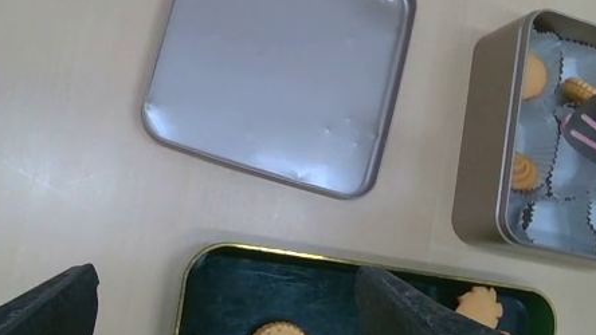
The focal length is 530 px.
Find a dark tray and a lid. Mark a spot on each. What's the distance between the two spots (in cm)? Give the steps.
Dark tray: pixel (238, 286), depth ≈ 38.1 cm
Lid: pixel (279, 60), depth ≈ 39.5 cm
Difference in the image plane ≈ 17.1 cm
Depth difference = 39.5 − 38.1 = 1.4 cm
Distance = √(difference in the image plane² + depth difference²) = √(17.1² + 1.4²) = 17.2 cm
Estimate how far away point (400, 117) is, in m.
0.42
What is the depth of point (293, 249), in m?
0.40
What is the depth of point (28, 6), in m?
0.35
